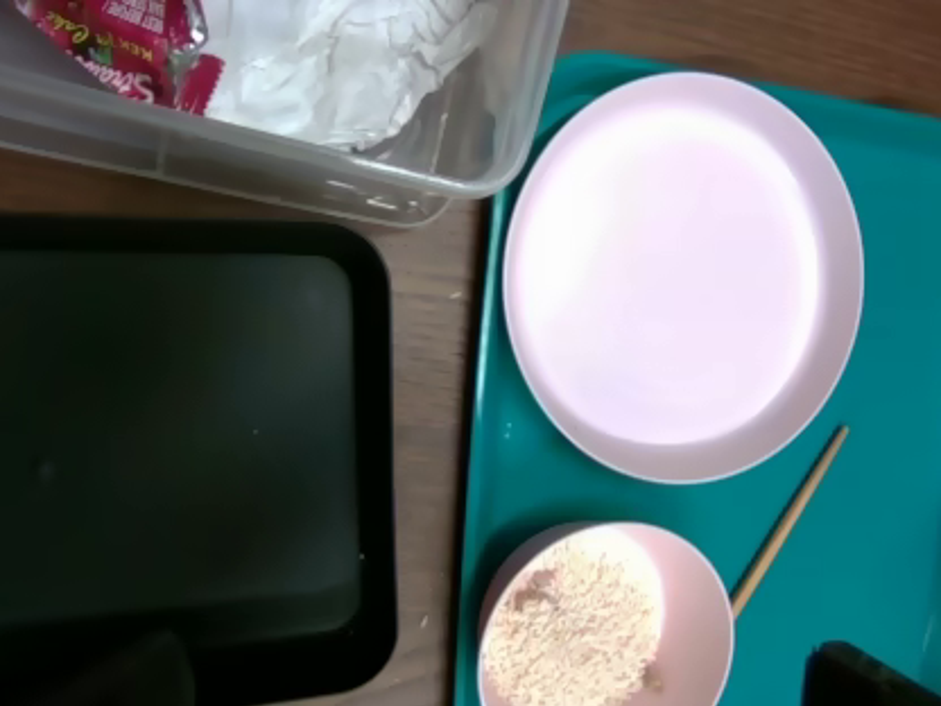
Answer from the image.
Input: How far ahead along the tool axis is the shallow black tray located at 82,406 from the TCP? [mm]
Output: Still 188 mm.
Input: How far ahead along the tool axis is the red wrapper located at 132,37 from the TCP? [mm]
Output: Still 193 mm.
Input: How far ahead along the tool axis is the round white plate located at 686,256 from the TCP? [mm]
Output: Still 277 mm.
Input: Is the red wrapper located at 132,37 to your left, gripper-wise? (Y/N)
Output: Y
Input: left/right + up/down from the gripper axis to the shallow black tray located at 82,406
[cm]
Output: It's 16.4 cm to the left and 5.3 cm down in the gripper's frame.
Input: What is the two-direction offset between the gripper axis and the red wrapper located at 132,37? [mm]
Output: The sideways and vertical offset from the gripper's axis to the red wrapper located at 132,37 is 118 mm to the left and 77 mm up.
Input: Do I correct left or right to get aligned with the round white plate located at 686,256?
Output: Hmm, right.
